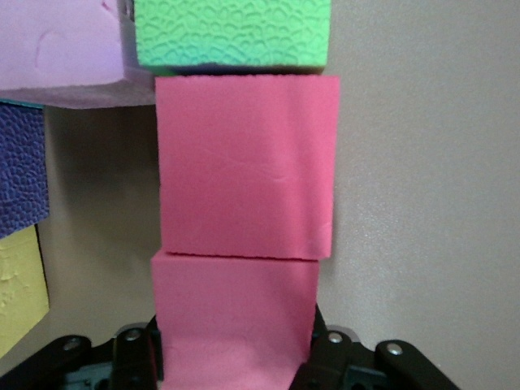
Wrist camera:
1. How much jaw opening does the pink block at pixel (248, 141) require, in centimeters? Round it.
About 6 cm
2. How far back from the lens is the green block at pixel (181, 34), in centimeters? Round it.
About 10 cm
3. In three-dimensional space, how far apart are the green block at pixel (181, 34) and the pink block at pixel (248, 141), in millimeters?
About 39 mm
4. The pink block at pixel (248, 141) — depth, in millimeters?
About 102 mm
